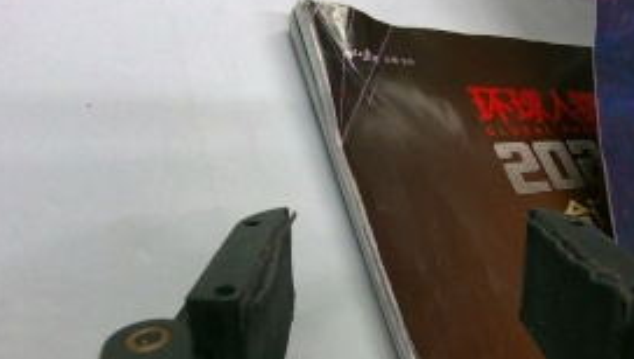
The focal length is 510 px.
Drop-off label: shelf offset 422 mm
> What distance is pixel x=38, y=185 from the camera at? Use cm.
13.3 centimeters
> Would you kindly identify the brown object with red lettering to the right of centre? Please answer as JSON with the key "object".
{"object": "magazine"}
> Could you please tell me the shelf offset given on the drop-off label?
422 mm
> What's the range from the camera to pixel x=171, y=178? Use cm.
14.5 centimeters
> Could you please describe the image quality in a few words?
Low resolution and slightly soft
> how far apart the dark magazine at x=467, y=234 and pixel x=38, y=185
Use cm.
12.2 centimeters
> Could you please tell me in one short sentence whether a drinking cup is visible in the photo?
No, there is no drinking cup in view.
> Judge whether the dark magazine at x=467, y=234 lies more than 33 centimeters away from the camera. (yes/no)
No
